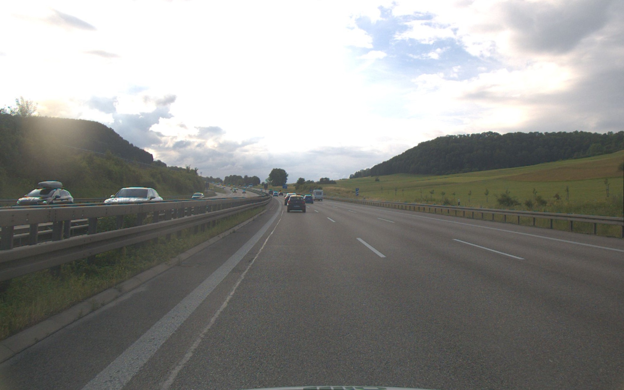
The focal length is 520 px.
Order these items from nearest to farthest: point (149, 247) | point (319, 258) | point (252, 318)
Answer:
1. point (252, 318)
2. point (149, 247)
3. point (319, 258)

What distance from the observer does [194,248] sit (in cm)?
1382

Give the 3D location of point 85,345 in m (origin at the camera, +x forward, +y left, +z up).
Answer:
(5.08, 2.24, -1.42)

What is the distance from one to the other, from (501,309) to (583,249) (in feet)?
32.8

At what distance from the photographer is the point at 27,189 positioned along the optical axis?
52.1 metres

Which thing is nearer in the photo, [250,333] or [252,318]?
[250,333]

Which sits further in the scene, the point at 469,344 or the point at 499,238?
the point at 499,238

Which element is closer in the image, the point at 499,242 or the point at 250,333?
the point at 250,333

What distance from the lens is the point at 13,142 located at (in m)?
51.8

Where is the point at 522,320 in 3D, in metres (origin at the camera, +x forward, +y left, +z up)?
(6.50, -2.54, -1.53)

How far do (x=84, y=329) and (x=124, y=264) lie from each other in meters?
3.67

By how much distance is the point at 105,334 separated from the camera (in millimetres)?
5555

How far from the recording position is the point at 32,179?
54.0 meters

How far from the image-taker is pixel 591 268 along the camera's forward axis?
1133cm

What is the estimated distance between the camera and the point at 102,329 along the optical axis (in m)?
5.81

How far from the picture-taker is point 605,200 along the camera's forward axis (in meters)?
33.6

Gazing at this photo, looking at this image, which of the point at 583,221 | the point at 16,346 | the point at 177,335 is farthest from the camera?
the point at 583,221

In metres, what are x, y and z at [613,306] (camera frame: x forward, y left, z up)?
(7.37, -4.16, -1.54)

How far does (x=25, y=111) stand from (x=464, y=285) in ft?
210

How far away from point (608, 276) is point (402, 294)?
16.0ft

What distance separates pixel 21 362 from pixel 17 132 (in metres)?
63.5

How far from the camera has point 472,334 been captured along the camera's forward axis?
229 inches

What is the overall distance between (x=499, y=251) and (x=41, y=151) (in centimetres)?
5674
